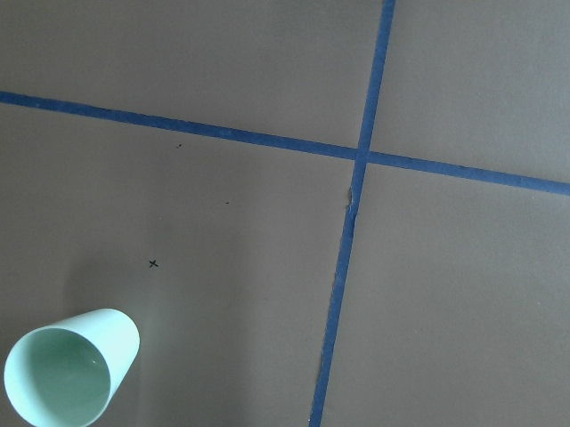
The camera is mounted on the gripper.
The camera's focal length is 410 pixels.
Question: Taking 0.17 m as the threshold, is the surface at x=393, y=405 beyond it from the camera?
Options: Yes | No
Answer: Yes

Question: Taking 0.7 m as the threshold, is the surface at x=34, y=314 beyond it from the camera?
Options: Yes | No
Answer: No

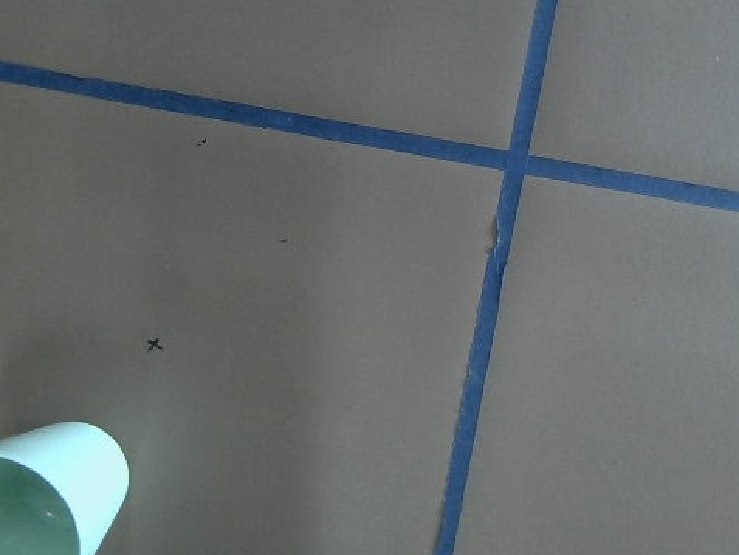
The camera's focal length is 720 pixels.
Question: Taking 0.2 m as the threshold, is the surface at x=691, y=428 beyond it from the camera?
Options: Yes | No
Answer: Yes

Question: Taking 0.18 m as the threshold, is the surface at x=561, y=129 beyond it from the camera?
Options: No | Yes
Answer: Yes

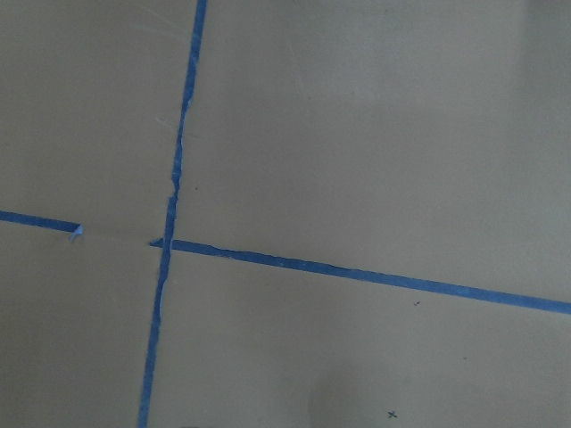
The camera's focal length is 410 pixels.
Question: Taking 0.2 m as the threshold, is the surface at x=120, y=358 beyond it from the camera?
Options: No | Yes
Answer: Yes

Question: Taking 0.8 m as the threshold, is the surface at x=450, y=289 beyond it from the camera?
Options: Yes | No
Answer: No

